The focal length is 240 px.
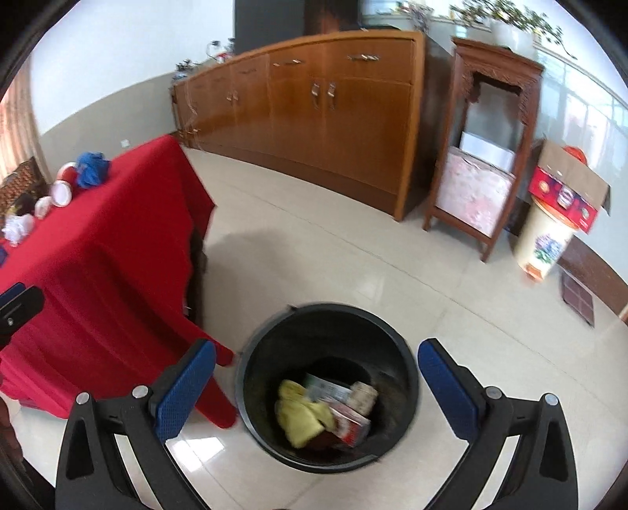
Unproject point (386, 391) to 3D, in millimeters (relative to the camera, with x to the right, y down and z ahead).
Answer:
(116, 202, 355)

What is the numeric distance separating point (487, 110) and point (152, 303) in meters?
1.302

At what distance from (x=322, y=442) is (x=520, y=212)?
4.132 ft

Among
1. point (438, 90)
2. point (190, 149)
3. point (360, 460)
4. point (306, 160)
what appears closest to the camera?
point (360, 460)

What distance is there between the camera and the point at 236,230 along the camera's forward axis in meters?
0.912

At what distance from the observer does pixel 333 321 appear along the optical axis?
0.375m

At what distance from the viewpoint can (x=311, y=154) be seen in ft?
3.495

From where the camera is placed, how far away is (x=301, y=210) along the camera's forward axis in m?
1.009

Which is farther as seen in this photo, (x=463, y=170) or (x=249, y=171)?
(x=249, y=171)

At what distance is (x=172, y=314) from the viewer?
25.8 cm

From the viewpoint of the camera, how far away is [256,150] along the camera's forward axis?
1.329 metres

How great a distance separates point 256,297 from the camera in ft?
2.231

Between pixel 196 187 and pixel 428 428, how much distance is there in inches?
34.18

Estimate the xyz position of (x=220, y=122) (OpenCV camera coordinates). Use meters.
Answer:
(-0.696, -1.068, 1.404)

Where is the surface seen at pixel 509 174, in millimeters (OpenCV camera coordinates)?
(681, -341, 600)

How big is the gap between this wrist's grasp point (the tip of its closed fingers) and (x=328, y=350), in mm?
333

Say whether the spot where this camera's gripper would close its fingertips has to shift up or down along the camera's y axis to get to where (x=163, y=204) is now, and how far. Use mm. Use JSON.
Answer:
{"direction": "up", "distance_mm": 165}

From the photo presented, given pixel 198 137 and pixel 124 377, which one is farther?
pixel 198 137

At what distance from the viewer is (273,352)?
0.364 metres

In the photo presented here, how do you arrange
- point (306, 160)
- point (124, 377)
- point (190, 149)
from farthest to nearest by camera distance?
point (190, 149) → point (306, 160) → point (124, 377)

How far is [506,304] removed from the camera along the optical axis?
630 mm

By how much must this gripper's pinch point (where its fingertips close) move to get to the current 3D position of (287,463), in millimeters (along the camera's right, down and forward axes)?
(-34, 178, 73)

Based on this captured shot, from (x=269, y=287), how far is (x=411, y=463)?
605 millimetres

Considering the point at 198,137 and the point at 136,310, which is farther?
the point at 198,137

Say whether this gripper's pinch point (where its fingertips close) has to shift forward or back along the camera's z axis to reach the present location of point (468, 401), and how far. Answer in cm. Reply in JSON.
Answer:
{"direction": "back", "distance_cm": 6.7}

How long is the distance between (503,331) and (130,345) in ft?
2.928

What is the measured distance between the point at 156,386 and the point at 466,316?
75.0 cm
